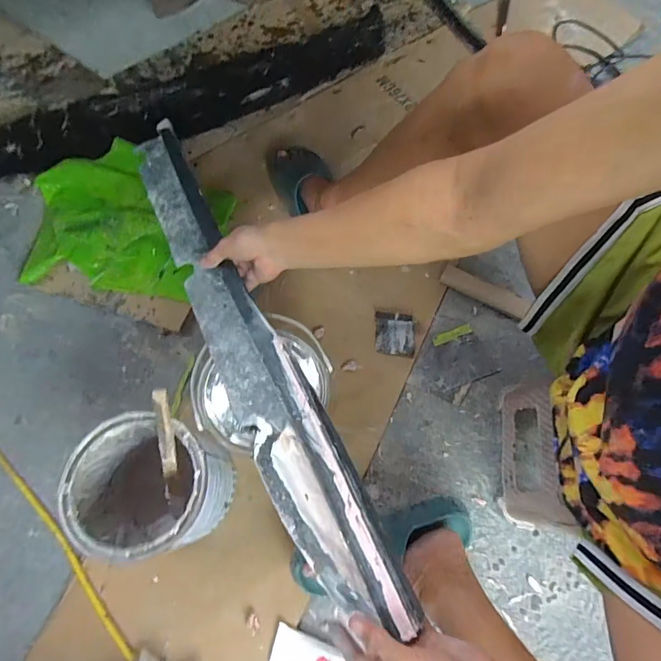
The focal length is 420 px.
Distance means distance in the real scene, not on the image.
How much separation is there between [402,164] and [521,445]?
49.5 cm

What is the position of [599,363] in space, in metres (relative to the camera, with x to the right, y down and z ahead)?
(0.263, 0.032, 0.405)

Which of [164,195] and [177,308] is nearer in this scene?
[164,195]

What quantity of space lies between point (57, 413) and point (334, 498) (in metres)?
0.563

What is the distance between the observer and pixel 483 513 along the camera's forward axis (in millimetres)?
663

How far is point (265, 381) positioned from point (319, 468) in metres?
0.127

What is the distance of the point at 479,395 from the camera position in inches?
28.73

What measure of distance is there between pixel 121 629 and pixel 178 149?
2.352 feet

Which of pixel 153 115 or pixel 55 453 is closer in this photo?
pixel 55 453

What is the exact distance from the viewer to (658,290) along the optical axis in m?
0.302

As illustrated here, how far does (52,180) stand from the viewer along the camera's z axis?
83.3 cm

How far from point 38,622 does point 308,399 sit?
53.5cm

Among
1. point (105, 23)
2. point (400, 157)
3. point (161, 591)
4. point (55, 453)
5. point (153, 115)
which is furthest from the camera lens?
point (105, 23)

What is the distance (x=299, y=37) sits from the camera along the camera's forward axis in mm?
1037

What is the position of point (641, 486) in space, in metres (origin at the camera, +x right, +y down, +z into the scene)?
(0.249, 0.125, 0.332)

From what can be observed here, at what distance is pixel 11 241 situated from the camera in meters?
0.819

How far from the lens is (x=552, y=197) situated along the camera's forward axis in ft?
0.904

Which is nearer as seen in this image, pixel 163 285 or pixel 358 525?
pixel 358 525

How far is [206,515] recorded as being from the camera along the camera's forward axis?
516 mm

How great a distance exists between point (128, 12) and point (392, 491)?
4.136ft

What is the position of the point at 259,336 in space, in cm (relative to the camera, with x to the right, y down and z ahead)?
(-8.7, 0.8, 51.1)

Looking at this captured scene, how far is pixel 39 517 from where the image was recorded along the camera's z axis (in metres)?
0.642

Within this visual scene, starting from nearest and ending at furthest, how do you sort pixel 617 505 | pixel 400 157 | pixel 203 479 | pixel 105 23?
pixel 617 505 → pixel 203 479 → pixel 400 157 → pixel 105 23
